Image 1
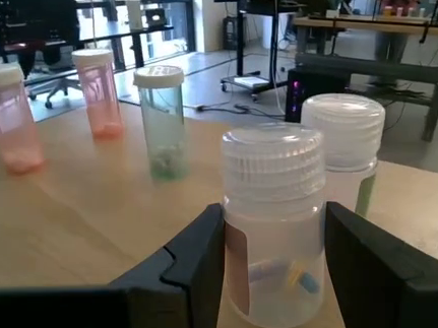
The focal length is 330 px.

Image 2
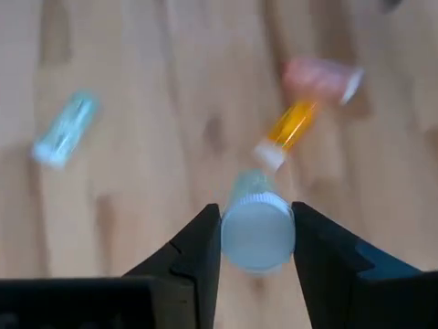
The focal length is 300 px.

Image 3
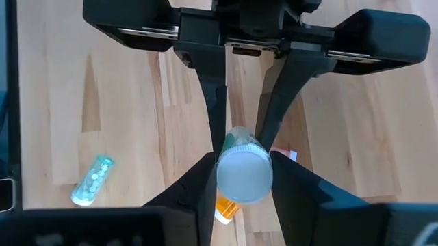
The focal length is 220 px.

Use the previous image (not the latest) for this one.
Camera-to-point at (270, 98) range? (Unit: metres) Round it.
0.3 m from the camera.

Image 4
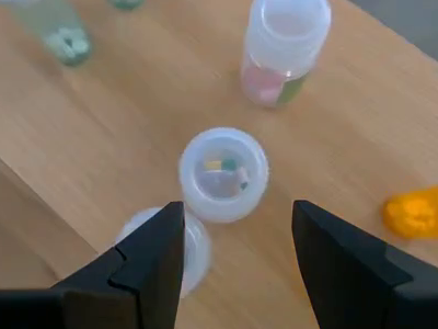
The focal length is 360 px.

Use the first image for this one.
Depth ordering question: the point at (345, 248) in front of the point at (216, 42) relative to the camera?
yes

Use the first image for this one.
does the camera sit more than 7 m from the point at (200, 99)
no

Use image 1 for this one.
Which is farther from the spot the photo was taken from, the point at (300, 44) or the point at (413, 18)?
I'd go with the point at (300, 44).

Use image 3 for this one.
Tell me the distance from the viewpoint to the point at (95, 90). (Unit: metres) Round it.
Around 0.3 m.

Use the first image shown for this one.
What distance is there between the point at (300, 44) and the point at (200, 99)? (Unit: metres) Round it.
I get 1.1 m.

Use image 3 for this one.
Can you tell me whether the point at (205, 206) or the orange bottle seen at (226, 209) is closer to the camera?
The point at (205, 206), by the look of it.

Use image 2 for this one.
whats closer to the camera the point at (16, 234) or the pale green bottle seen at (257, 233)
the pale green bottle seen at (257, 233)

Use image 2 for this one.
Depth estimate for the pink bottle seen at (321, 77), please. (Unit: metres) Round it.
I'd estimate 0.3 m.

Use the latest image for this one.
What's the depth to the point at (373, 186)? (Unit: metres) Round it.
Maybe 0.2 m.

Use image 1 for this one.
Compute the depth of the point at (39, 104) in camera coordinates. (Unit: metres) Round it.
Close to 3.2 m.

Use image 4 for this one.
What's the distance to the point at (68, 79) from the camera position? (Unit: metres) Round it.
Maybe 0.2 m.

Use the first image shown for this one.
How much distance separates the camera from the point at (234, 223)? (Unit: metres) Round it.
Maybe 0.1 m.

